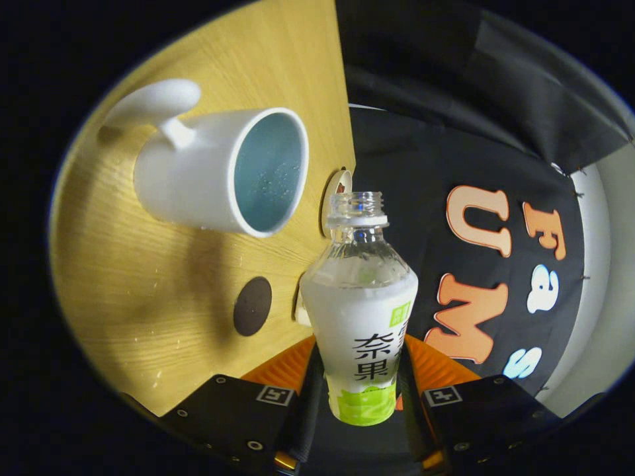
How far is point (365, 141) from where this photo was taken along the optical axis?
0.815 m

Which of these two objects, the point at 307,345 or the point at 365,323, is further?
the point at 307,345

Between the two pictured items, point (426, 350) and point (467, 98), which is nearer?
point (426, 350)

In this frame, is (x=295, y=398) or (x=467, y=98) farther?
(x=467, y=98)

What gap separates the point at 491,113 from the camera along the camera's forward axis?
60.0 cm

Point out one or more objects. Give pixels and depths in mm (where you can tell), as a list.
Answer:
- bottle (359,311): 82 mm
- cup (225,173)
- dark round coaster (252,305)

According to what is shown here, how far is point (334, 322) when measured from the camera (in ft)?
0.291

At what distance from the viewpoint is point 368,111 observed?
0.867 meters

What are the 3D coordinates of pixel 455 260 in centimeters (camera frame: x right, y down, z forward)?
(44.7, 8.4, 60.4)

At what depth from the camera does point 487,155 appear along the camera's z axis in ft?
2.352

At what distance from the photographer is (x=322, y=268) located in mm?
96

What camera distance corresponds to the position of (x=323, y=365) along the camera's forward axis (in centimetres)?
11.2

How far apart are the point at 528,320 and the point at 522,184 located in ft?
2.390

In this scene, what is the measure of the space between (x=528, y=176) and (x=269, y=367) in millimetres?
1291

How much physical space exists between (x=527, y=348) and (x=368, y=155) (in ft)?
3.784

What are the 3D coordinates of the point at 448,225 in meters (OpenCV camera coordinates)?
(0.449, -0.056, 0.651)

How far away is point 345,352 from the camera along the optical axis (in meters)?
0.092

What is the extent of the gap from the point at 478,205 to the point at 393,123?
0.568 meters
